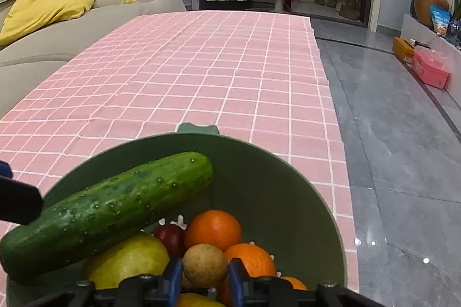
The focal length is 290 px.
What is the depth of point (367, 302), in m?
0.075
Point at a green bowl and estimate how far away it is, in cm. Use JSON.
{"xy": [282, 213], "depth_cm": 19.6}
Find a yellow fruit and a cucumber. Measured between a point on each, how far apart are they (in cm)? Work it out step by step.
Yellow fruit: at (205, 264), depth ≈ 14.4 cm
Cucumber: at (109, 212), depth ≈ 15.5 cm
Gap in the image plane ≈ 5.9 cm
Depth gap = 15.5 − 14.4 = 1.1 cm
Straight-line distance = √(gap in the image plane² + depth gap²) = √(5.9² + 1.1²) = 6.0 cm
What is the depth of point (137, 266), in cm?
16.5
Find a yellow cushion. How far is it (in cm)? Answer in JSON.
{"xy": [34, 10], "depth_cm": 94.2}
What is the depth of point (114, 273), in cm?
16.0
